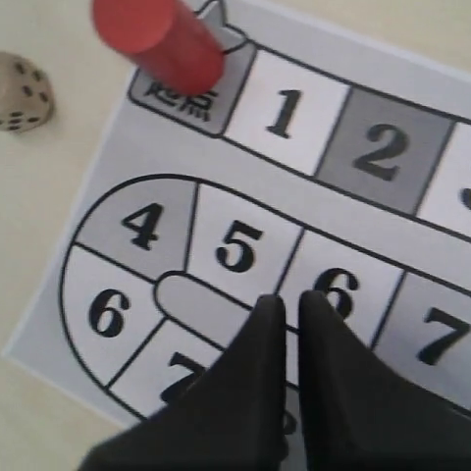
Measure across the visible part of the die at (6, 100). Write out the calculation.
True span: about 3.6 cm
Endpoints: (6, 52), (6, 130)
Apparent span = 130 - 52 = 78 px
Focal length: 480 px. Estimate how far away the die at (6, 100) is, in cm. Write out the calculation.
Depth = focal length * true span / apparent span = 480 * 3.6 / 78 = 22.2 cm
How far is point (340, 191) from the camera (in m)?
0.216
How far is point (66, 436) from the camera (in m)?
0.234
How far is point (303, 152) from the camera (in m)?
0.220
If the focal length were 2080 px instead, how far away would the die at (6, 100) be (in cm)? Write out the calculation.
Depth = focal length * true span / apparent span = 2080 * 3.6 / 78 = 96.0 cm
